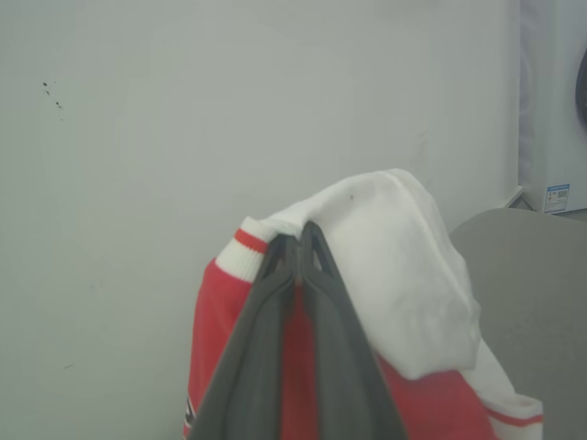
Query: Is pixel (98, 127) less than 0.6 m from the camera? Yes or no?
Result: yes
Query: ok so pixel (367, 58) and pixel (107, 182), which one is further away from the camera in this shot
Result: The more distant is pixel (367, 58).
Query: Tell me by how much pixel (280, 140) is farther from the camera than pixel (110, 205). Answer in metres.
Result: Around 0.082 m, I think.
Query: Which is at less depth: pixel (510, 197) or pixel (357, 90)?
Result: Pixel (357, 90), by the look of it.
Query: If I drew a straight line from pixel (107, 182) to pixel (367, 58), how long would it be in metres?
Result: About 0.495 m.
